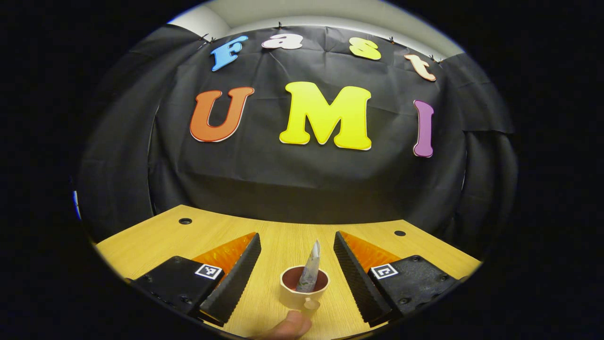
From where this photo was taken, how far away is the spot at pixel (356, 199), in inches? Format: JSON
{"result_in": 20.8}
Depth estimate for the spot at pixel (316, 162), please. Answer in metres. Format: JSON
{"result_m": 0.510}
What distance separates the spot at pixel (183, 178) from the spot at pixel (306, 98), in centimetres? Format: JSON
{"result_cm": 61.9}
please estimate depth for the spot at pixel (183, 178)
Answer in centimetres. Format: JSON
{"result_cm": 50.4}
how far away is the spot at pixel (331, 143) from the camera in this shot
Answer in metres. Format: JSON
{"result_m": 0.505}
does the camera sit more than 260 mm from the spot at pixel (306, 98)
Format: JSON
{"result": true}
